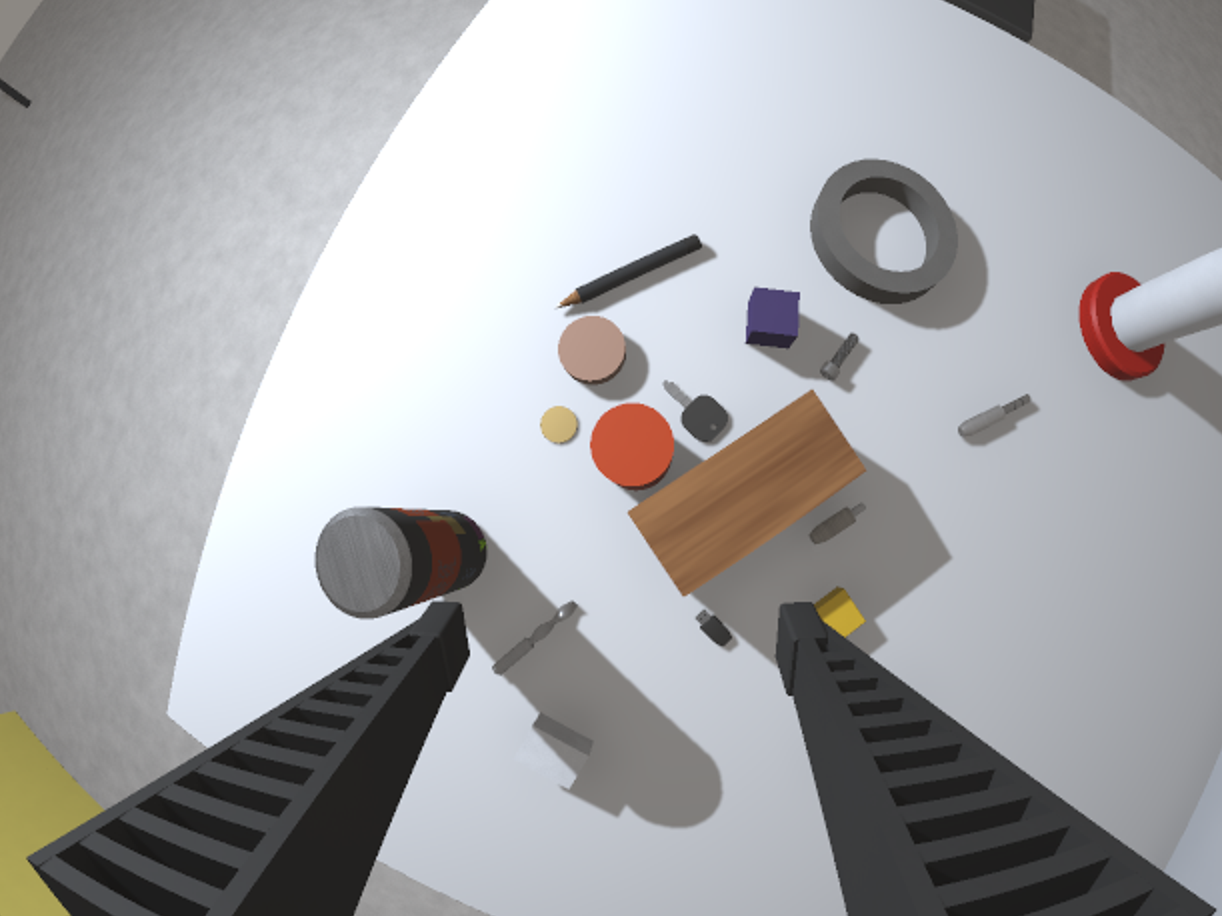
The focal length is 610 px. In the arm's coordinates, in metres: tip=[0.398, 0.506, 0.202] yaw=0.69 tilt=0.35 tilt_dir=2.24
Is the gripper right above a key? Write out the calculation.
Key: pixel (699, 415)
Going straight down, the gripper lands at: (646, 555)
Gap right in the image ≈ 0.035 m
Gap up in the image ≈ 0.089 m
Image right, in the arm's axes = (cos(yaw), sin(yaw)) = (cos(0.69), sin(0.69)) = (0.771, 0.637)
Image up, in the arm's axes = (-sin(yaw), cos(yaw)) = (-0.637, 0.771)
Move = gap right × image right + gap up × image up = 0.035 × (0.771, 0.637) + 0.089 × (-0.637, 0.771) = (-0.030, 0.091) m
New position = tip + move = (0.398, 0.506) + (-0.030, 0.091) = (0.368, 0.597) m
Length of the move = √((-0.030)² + 0.091²) = 0.096 m
Lined up (within 0.02 m)? 0.096 ≥ 0.02, so no
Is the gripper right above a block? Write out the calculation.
Block: pixel (747, 493)
Going straight down, the gripper lands at: (646, 555)
Gap right in the image ≈ 0.056 m
Gap up in the image ≈ 0.037 m
Image right, in the arm's axes = (cos(yaw), sin(yaw)) = (cos(0.69), sin(0.69)) = (0.771, 0.637)
Image up, in the arm's axes = (-sin(yaw), cos(yaw)) = (-0.637, 0.771)
Move = gap right × image right + gap up × image up = 0.056 × (0.771, 0.637) + 0.037 × (-0.637, 0.771) = (0.020, 0.064) m
New position = tip + move = (0.398, 0.506) + (0.020, 0.064) = (0.418, 0.570) m
Length of the move = √(0.020² + 0.064²) = 0.067 m
Lined up (within 0.02 m)? 0.067 ≥ 0.02, so no
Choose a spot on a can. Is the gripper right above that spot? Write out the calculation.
Can: pixel (397, 559)
Going straight down, the gripper lands at: (646, 555)
Gap right in the image ≈ -0.109 m
Gap up in the image ≈ 0.004 m
Image right, in the arm's axes = (cos(yaw), sin(yaw)) = (cos(0.69), sin(0.69)) = (0.771, 0.637)
Image up, in the arm's axes = (-sin(yaw), cos(yaw)) = (-0.637, 0.771)
Move = gap right × image right + gap up × image up = -0.109 × (0.771, 0.637) + 0.004 × (-0.637, 0.771) = (-0.087, -0.066) m
New position = tip + move = (0.398, 0.506) + (-0.087, -0.066) = (0.311, 0.440) m
Length of the move = √((-0.087)² + (-0.066)²) = 0.109 m
Lined up (within 0.02 m)? 0.109 ≥ 0.02, so no
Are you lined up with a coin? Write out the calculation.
Coin: pixel (559, 425)
Going straight down, the gripper lands at: (646, 555)
Gap right in the image ≈ -0.056 m
Gap up in the image ≈ 0.084 m
Image right, in the arm's axes = (cos(yaw), sin(yaw)) = (cos(0.69), sin(0.69)) = (0.771, 0.637)
Image up, in the arm's axes = (-sin(yaw), cos(yaw)) = (-0.637, 0.771)
Move = gap right × image right + gap up × image up = -0.056 × (0.771, 0.637) + 0.084 × (-0.637, 0.771) = (-0.097, 0.029) m
New position = tip + move = (0.398, 0.506) + (-0.097, 0.029) = (0.301, 0.535) m
Length of the move = √((-0.097)² + 0.029²) = 0.101 m
Lined up (within 0.02 m)? 0.101 ≥ 0.02, so no
